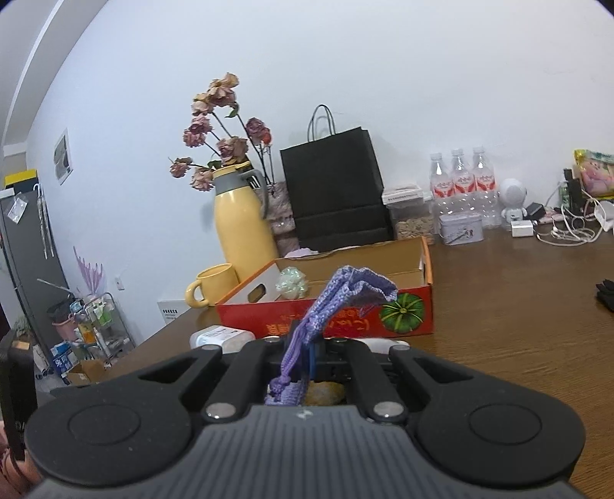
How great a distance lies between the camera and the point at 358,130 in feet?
2.095

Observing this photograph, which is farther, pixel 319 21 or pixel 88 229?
pixel 88 229

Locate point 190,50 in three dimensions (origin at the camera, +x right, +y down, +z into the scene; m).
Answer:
(-0.451, -0.811, 0.844)

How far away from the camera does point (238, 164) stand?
67.5cm

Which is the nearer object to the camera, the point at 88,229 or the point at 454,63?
the point at 454,63

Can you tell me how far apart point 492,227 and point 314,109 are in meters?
0.609

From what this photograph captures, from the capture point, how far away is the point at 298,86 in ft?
2.501

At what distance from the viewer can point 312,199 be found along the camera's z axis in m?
0.758

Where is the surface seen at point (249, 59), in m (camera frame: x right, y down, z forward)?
(-0.189, -0.659, 0.784)

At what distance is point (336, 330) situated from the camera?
1.223 ft

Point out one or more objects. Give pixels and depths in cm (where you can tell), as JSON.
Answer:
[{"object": "tin", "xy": [461, 228], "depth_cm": 60.1}, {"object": "brown table", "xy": [518, 307], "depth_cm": 30.9}, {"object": "red cardboard box", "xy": [326, 323]}, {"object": "purple knitted pouch", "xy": [345, 296], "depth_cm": 10.0}]

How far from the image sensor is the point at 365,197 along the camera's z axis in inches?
27.23

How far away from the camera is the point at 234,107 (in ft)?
1.967

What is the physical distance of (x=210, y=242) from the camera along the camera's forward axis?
1.088 metres

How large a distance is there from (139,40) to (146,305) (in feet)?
4.705

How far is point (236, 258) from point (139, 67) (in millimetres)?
1117

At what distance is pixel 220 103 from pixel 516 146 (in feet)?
2.521

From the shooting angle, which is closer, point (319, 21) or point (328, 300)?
point (328, 300)
